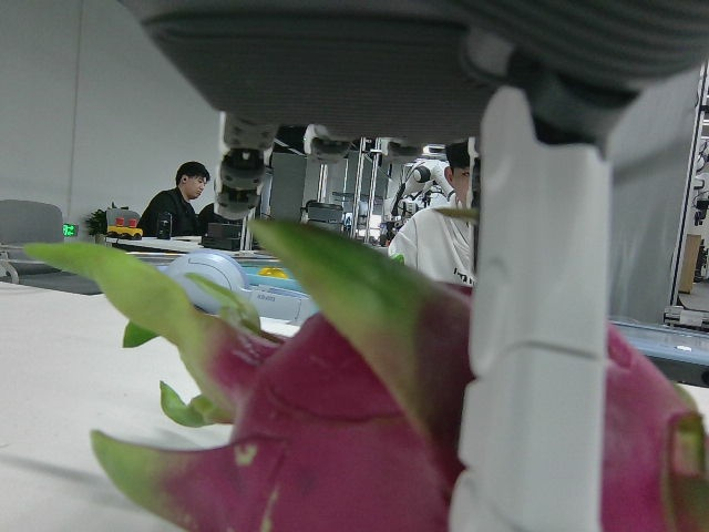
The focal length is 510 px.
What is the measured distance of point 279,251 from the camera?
0.10 m

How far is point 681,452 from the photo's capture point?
0.09m

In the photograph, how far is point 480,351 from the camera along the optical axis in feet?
0.22

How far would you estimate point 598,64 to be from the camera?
6.1cm

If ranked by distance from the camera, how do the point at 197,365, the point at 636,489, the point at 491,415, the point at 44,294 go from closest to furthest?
the point at 491,415 < the point at 636,489 < the point at 197,365 < the point at 44,294

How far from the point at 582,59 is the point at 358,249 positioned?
5.0cm

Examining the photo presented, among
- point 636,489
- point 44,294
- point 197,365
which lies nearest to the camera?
point 636,489

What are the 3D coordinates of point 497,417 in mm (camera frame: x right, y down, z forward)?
(17, 19, 62)

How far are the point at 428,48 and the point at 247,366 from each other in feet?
0.30

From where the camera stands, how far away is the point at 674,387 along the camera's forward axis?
96mm

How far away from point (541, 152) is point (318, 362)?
0.06 meters

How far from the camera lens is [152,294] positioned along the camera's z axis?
15.2 cm

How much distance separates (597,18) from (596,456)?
0.05 meters

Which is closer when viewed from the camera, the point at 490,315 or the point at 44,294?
the point at 490,315

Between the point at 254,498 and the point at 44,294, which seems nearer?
the point at 254,498

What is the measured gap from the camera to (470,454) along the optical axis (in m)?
0.07

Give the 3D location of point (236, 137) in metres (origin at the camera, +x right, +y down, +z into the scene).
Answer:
(-0.035, -0.036, 0.148)

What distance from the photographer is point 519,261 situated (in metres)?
0.06

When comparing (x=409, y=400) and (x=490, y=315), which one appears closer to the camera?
(x=490, y=315)

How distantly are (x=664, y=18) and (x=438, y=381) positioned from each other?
0.06 meters

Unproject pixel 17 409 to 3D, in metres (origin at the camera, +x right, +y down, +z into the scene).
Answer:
(-0.173, 0.075, 0.261)

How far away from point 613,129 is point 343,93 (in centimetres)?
4.2

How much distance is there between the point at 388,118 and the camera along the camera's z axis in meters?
0.09
